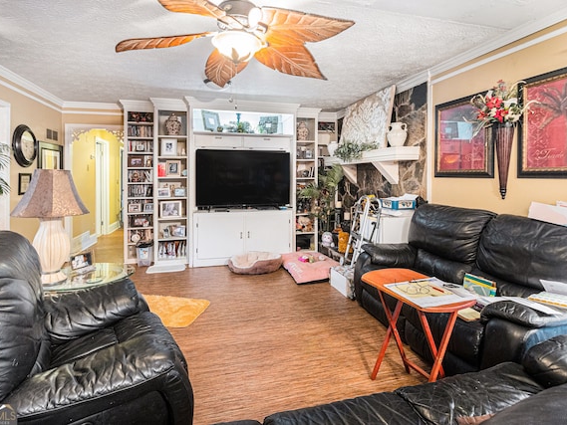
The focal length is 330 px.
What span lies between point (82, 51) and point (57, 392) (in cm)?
312

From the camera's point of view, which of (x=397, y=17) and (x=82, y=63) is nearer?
(x=397, y=17)

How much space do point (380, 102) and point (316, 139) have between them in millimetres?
1391

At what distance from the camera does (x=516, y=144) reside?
284 cm

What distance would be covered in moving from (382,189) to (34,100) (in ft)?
16.1

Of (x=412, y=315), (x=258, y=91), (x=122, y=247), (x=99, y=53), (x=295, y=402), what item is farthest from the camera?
(x=122, y=247)

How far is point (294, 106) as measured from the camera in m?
5.36

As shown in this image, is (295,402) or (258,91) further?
(258,91)

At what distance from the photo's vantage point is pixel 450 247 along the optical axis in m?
2.95

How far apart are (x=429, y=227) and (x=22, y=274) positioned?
315 centimetres

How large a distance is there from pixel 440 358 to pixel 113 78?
4304mm

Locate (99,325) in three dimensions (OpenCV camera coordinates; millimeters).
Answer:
(-1088, 670, 1896)

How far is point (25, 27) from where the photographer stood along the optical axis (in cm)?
259

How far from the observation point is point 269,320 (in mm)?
3169

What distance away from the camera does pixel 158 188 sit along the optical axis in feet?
16.9

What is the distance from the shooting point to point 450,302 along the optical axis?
1.84 meters

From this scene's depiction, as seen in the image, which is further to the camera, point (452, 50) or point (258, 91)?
point (258, 91)

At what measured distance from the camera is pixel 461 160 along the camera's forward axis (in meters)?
3.38

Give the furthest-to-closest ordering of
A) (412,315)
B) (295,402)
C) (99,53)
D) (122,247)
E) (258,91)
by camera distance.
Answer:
(122,247)
(258,91)
(99,53)
(412,315)
(295,402)

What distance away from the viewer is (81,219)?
20.4 ft

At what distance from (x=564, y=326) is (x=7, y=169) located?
5339 mm

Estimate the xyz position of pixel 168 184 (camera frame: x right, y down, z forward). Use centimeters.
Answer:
(-189, -46, 533)

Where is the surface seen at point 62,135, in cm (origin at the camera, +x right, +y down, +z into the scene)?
(-357, -124, 517)
